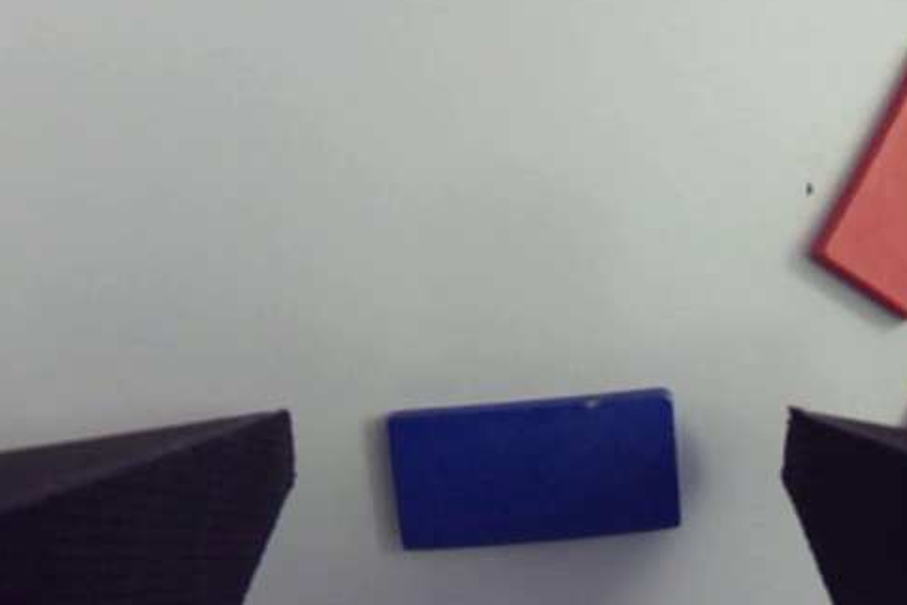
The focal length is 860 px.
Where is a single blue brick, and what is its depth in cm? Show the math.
Location: (532, 468)
Endpoints: (393, 484), (677, 459)
Size in pixels = sqrt((677 - 393)**2 + (484 - 459)**2) = 285 px
Real size ~ 4.2 cm
Distance from the camera = focal length * real size / size in pixels = 860 * 4.2 / 285 = 12.7 cm
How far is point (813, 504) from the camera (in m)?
0.101
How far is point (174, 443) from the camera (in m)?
0.083
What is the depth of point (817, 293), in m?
0.127
